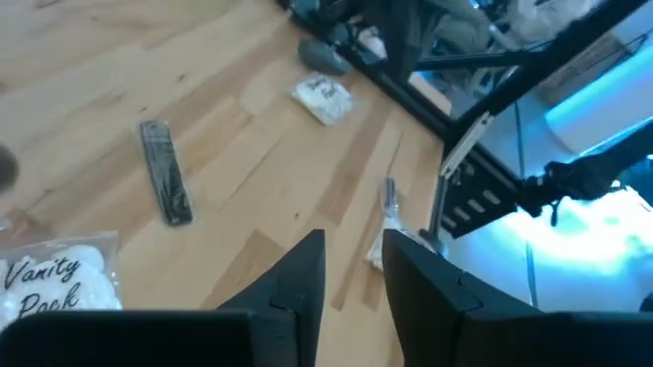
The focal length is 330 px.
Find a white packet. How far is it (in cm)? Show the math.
Location: (320, 93)
Edges: (304, 79), (344, 114)
Size in the image = sqrt((344 - 304)^2 + (114 - 79)^2) = 53 px
True size: about 8.5 cm
Distance = focal length * true size / size in the image = 330 * 8.5 / 53 = 52.9 cm
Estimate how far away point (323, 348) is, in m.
0.343
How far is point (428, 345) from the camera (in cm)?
7.0
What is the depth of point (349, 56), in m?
0.669
